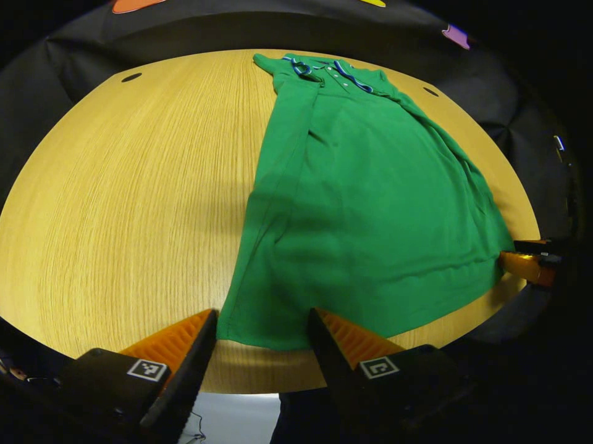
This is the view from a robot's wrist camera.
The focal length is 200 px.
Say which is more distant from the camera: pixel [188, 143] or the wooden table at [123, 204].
Pixel [188, 143].
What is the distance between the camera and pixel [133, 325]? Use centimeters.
10.7 centimeters.
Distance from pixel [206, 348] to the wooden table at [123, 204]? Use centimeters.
17.8 centimeters.
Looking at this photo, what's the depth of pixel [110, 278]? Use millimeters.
116 millimeters.
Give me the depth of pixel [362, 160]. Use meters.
0.212 meters.
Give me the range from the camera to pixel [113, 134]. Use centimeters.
17.6 centimeters.
